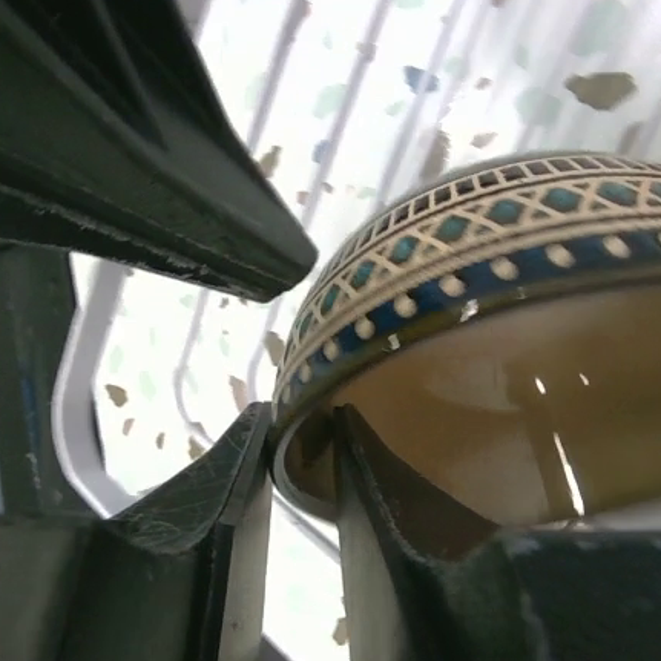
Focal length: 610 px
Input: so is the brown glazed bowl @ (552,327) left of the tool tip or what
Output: no
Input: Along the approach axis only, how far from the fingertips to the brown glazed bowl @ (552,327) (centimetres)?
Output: 2.0
